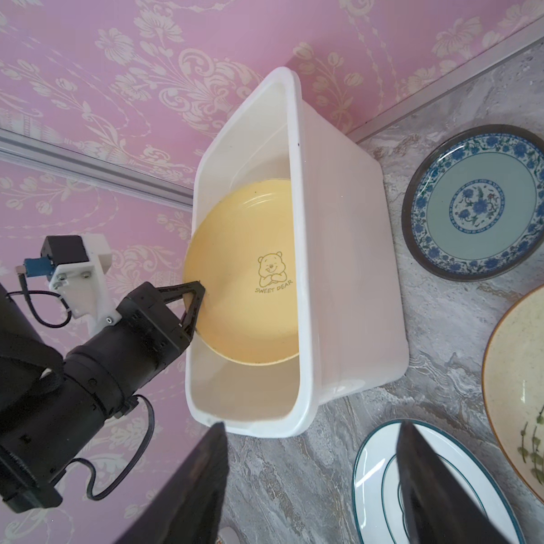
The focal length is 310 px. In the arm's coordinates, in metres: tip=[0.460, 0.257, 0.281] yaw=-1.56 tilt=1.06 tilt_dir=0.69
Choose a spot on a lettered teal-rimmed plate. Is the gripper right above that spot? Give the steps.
Lettered teal-rimmed plate: pixel (378, 508)
Going straight down, the gripper lands at: (535, 392)
Error right in the image: about -0.171 m
Error up in the image: about -0.129 m
Image right, in the arm's axes = (cos(yaw), sin(yaw)) = (cos(-1.56), sin(-1.56)) = (0.011, -1.000)
Image up, in the arm's axes = (-sin(yaw), cos(yaw)) = (1.000, 0.011)
Move = error right * image right + error up * image up = -0.171 * (0.011, -1.000) + (-0.129) * (1.000, 0.011) = (-0.131, 0.170) m
Target = tip + move = (0.460, 0.257) + (-0.131, 0.170) = (0.329, 0.427) m
Length of the move = sqrt((-0.131)^2 + 0.170^2) = 0.215 m
Lined up (within 0.02 m)? 0.215 >= 0.02, so no
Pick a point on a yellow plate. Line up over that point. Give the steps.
Yellow plate: pixel (239, 259)
Going straight down, the gripper lands at: (535, 392)
Error right in the image: about -0.248 m
Error up in the image: about 0.134 m
Image right, in the arm's axes = (cos(yaw), sin(yaw)) = (cos(-1.56), sin(-1.56)) = (0.011, -1.000)
Image up, in the arm's axes = (-sin(yaw), cos(yaw)) = (1.000, 0.011)
Move = error right * image right + error up * image up = -0.248 * (0.011, -1.000) + 0.134 * (1.000, 0.011) = (0.131, 0.249) m
Target = tip + move = (0.460, 0.257) + (0.131, 0.249) = (0.591, 0.506) m
Length of the move = sqrt(0.131^2 + 0.249^2) = 0.281 m
Lined up already (within 0.02 m)? 0.281 >= 0.02, so no
